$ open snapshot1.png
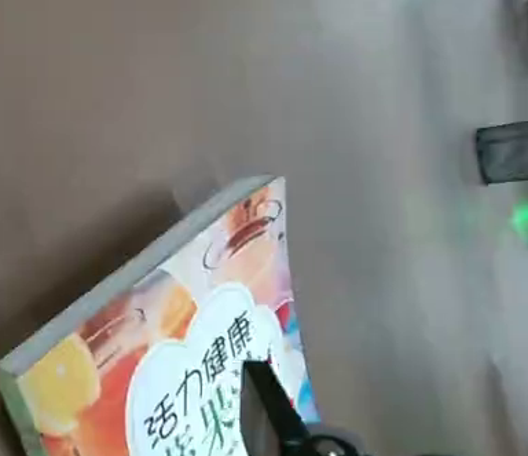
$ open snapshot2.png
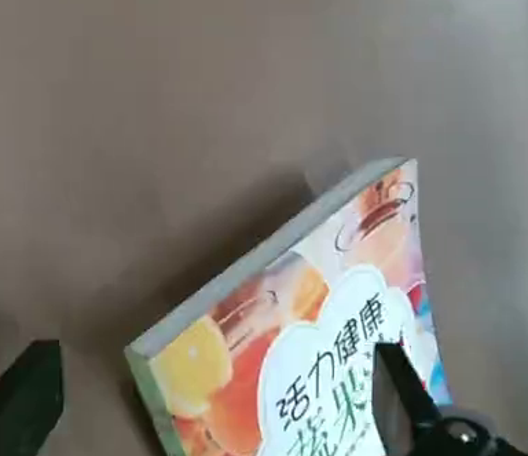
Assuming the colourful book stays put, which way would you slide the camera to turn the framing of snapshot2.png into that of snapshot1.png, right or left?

right

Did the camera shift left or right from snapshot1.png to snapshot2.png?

left

